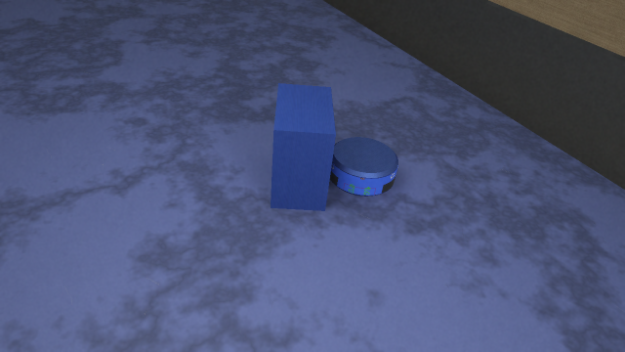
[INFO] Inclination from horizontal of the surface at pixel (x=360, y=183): 90°
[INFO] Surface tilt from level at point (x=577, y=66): 90°
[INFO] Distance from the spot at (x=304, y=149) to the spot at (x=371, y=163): 109 mm
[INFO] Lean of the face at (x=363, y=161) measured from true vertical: 90°
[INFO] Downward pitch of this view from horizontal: 37°
